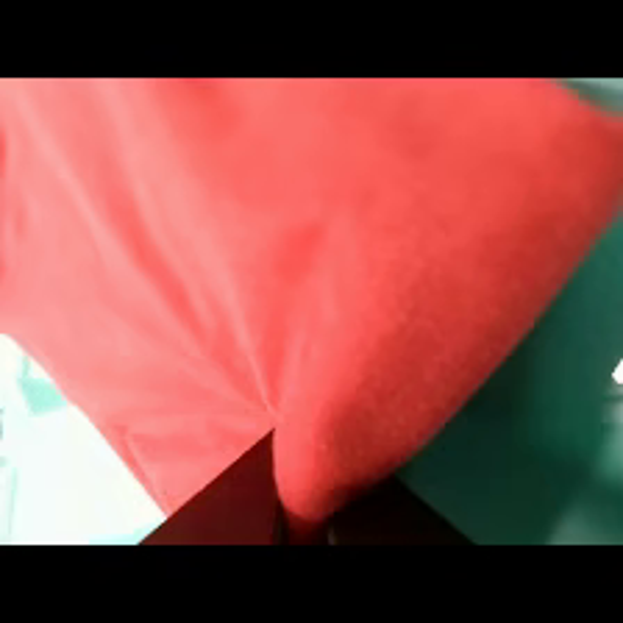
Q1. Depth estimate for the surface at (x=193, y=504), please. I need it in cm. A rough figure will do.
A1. 12

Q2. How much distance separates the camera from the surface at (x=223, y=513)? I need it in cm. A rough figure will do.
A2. 11

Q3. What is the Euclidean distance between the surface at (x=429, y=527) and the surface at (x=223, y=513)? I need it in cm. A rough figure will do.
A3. 4

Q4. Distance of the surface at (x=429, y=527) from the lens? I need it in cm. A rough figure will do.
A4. 11

